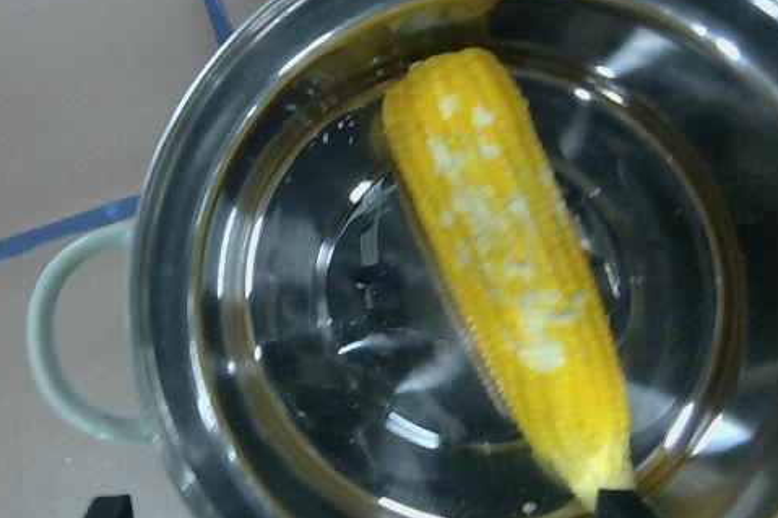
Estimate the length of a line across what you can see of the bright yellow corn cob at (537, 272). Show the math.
Actual size ≈ 4.7 cm
Opposite edges: (455, 305), (583, 255)
Size in pixels = √((583 - 455)² + (305 - 255)²) = 137 px
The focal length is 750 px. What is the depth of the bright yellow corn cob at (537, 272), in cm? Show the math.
Depth = focal length · actual size / size in pixels = 750 · 4.7 / 137 = 25.7 cm
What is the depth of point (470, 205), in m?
0.261
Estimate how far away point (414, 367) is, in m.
0.307
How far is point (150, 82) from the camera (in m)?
0.361
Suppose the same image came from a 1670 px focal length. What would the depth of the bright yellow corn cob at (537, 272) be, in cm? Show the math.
Depth = focal length · actual size / size in pixels = 1670 · 4.7 / 137 = 57.3 cm
